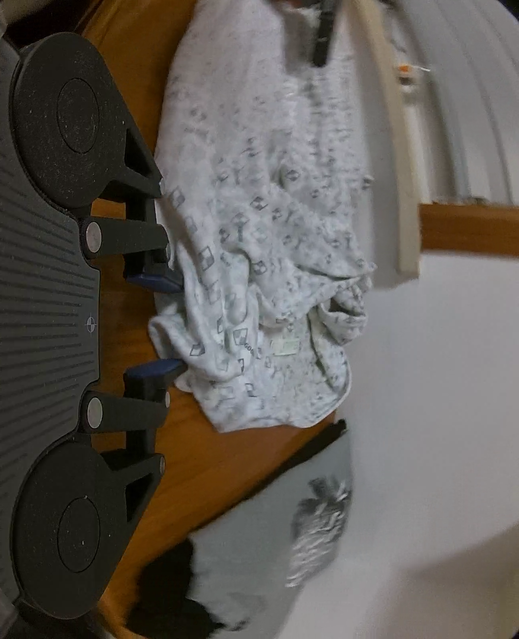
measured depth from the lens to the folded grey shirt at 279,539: 11.4 in
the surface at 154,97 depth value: 6.0 in
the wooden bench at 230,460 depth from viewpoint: 10.5 in
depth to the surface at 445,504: 16.0 in
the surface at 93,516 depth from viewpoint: 2.0 in
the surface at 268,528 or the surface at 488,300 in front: the surface at 268,528
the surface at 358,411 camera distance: 19.0 in
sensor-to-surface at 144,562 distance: 6.9 in
